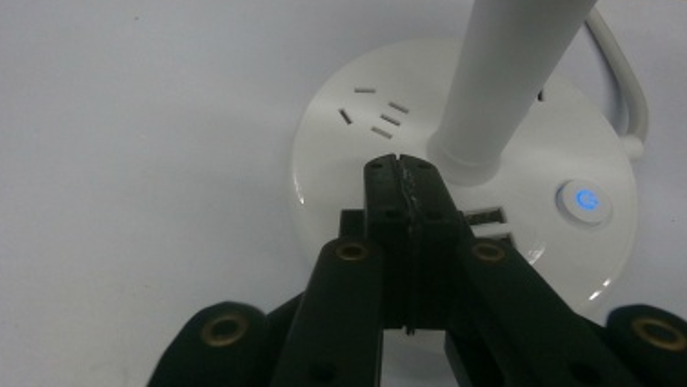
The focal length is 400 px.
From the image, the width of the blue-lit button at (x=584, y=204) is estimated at 1.6 centimetres.
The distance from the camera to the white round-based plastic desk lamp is 11.0 centimetres.
